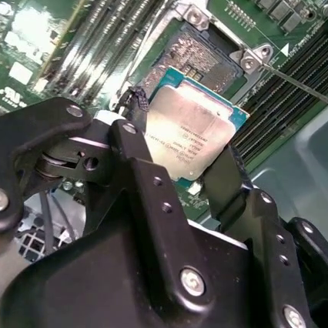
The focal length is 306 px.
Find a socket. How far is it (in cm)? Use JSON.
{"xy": [194, 58], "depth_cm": 20.3}
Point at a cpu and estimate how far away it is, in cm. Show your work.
Position in the image: (190, 133)
Opposite edges: (150, 105), (220, 153)
Size in pixels = √((220 − 150)² + (153 − 105)²) = 85 px
Actual size ≈ 4.3 cm
Depth = focal length × actual size ÷ size in pixels = 306 × 4.3 ÷ 85 = 15.5 cm
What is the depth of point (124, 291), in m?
0.062
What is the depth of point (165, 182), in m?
0.090
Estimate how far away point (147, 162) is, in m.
0.094
